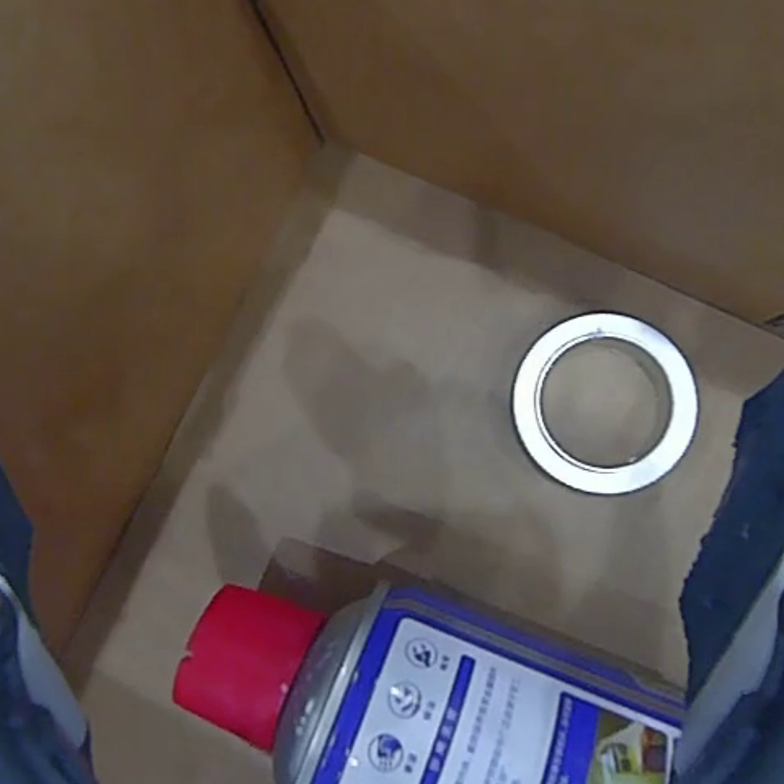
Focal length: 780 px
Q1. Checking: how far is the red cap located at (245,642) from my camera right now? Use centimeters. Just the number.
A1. 18.2

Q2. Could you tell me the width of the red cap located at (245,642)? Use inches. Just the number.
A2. 1.1

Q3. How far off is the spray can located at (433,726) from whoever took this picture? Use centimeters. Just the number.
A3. 15.9

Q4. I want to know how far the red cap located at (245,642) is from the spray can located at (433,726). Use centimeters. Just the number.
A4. 5.0

